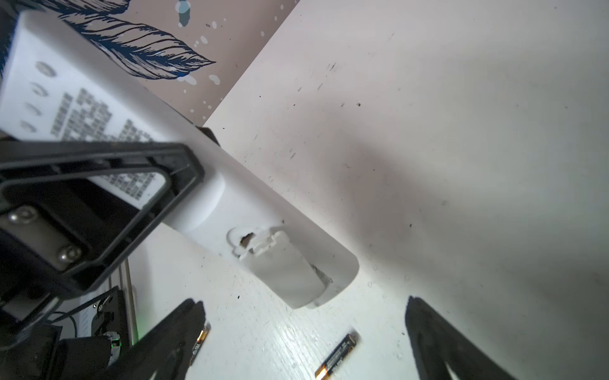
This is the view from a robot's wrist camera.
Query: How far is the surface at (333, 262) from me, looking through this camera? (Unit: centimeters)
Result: 12.7 cm
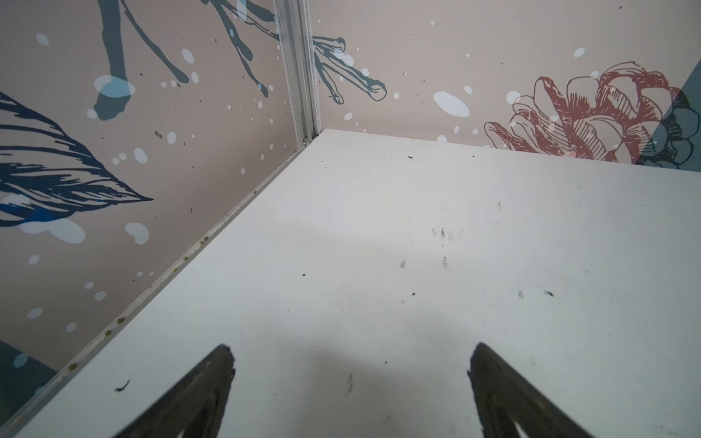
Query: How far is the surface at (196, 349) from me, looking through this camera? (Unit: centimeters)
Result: 18.5 cm
